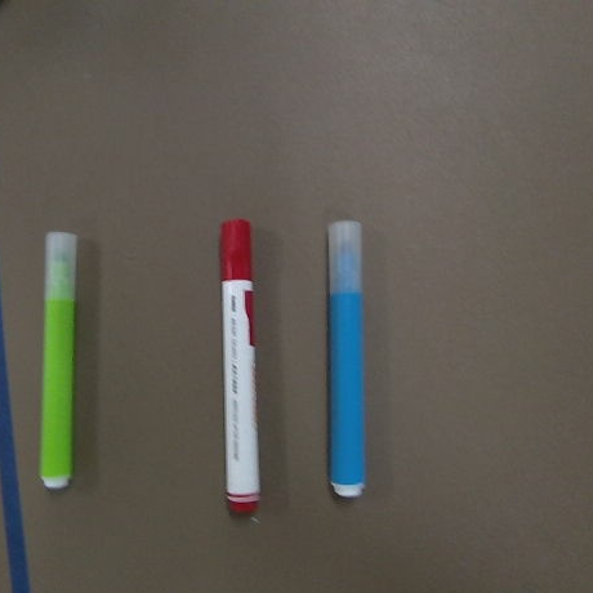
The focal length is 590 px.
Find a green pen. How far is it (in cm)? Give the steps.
Pixel: (62, 244)
Edge pixels: (55, 488), (61, 232)
Size in pixels = √((61 − 55)² + (488 − 232)²) = 256 px
Actual size ≈ 13.1 cm
Depth = focal length × actual size / size in pixels = 590 × 13.1 / 256 = 30.2 cm
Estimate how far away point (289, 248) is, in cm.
30.3
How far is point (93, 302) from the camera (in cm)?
31.6
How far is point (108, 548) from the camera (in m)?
0.305
